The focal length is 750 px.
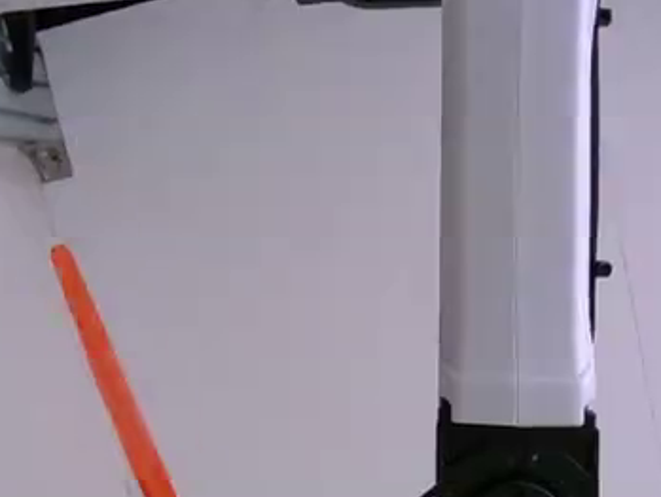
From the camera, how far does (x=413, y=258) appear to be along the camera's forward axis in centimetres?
81.2

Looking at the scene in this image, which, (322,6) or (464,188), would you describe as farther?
(322,6)

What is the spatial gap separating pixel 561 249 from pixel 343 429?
619 mm

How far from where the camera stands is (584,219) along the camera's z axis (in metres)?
0.258

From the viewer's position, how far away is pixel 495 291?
0.258 metres

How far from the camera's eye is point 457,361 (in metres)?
0.260

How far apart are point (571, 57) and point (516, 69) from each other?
0.062 feet

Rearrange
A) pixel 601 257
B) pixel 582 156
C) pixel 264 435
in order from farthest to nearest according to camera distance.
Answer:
1. pixel 264 435
2. pixel 601 257
3. pixel 582 156

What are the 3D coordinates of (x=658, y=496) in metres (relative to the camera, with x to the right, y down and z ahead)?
(0.369, 0.277, 0.802)

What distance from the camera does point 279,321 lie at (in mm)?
833

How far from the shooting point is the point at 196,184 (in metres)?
0.831

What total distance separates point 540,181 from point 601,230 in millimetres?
574

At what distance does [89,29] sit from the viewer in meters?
0.834

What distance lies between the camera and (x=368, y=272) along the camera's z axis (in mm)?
818

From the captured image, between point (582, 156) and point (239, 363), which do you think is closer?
point (582, 156)

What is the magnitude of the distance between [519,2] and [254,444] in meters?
0.684

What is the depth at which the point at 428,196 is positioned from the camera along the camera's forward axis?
804 mm

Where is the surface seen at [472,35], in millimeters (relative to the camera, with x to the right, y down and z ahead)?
(49, -73, 261)

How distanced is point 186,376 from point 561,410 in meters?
0.653

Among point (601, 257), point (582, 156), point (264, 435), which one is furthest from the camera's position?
point (264, 435)

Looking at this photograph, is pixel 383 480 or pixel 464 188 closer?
pixel 464 188

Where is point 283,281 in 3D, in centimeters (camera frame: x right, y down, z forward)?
(-5.2, 3.8, 82.8)

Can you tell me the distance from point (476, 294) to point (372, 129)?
1.852 feet
